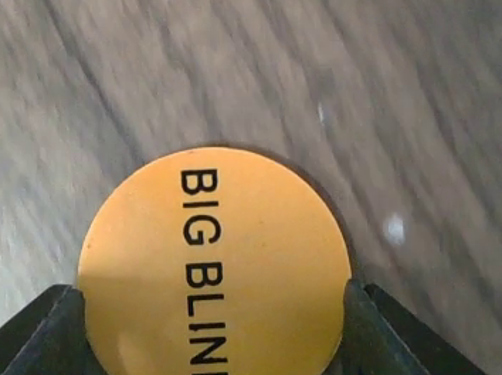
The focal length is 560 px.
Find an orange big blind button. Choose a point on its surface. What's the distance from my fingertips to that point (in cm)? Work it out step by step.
Where the fingertips would meet: pixel (213, 318), depth ≈ 9.5 cm
Orange big blind button: pixel (214, 273), depth ≈ 9.1 cm
Forward = object depth - fingertip depth = 9.1 - 9.5 = -0.4 cm
Right of the fingertips ≈ 0.0 cm
Down from the fingertips ≈ -0.9 cm
Total distance = sqrt(forward^2 + right^2 + down^2) = sqrt((-0.4)^2 + 0.0^2 + (-0.9)^2) = 1.0 cm
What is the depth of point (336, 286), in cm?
9.2
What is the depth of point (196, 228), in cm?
9.2
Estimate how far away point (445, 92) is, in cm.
10.1
